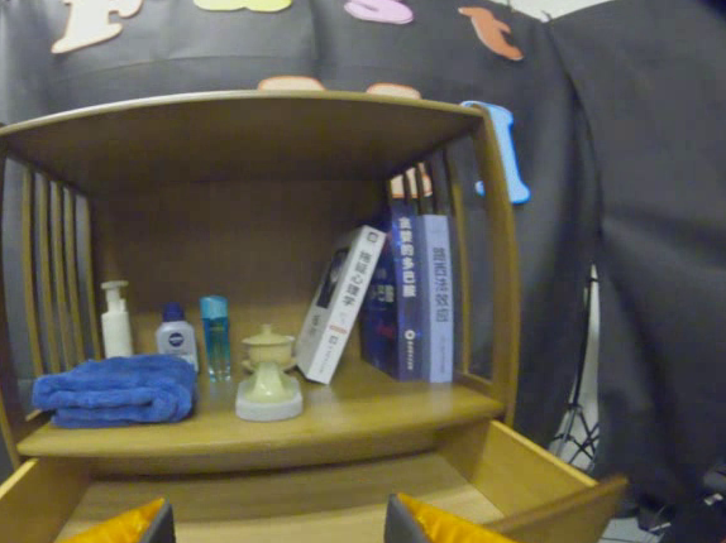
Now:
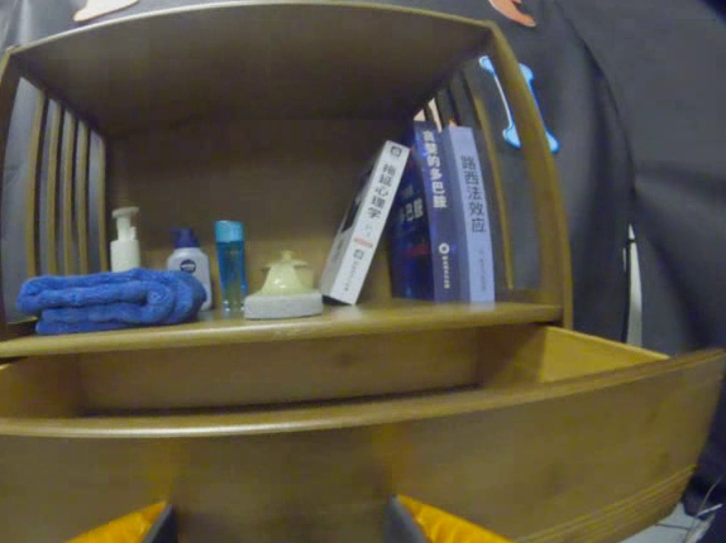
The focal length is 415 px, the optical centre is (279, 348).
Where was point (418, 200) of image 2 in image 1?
[389, 286]
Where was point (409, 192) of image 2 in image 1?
[382, 276]
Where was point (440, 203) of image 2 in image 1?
[410, 293]
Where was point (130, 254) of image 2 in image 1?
[122, 328]
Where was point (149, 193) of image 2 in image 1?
[134, 252]
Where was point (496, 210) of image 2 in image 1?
[461, 301]
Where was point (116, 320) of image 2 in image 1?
[126, 419]
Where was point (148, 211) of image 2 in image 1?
[135, 280]
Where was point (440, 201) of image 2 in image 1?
[410, 290]
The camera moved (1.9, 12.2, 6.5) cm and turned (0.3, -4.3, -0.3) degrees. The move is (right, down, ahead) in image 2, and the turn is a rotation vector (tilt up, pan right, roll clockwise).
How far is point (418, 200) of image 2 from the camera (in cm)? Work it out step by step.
In image 1: (389, 286)
Lens distortion: too large to triangulate
Depth by eye ~ 48.9 cm
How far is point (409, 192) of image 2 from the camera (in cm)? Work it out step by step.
In image 1: (382, 276)
Lens distortion: too large to triangulate
Depth by eye ~ 51.6 cm
